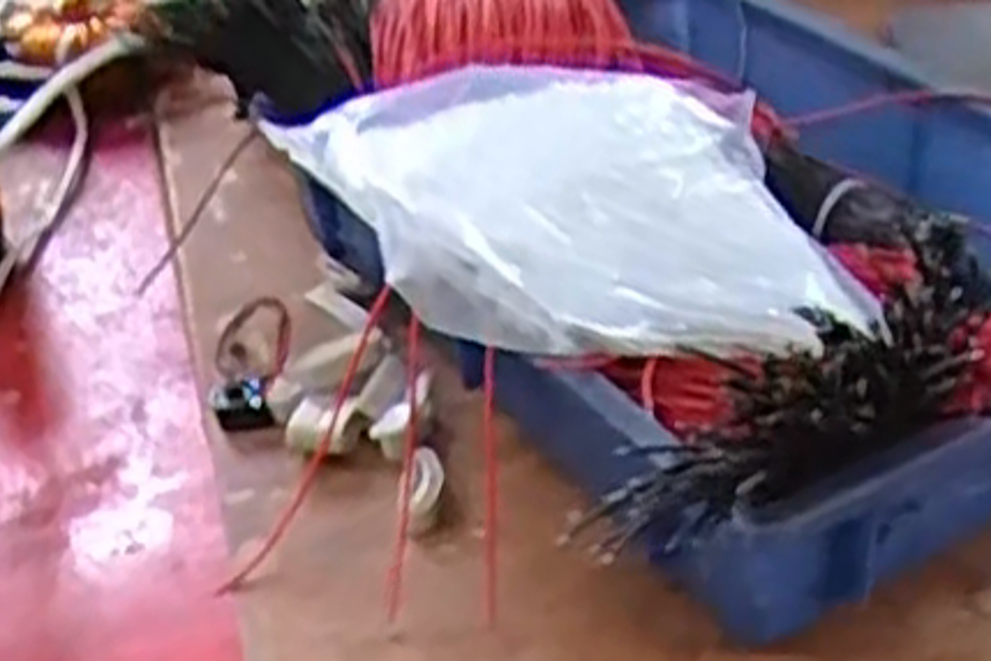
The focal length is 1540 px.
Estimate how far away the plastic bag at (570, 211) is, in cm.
67.6
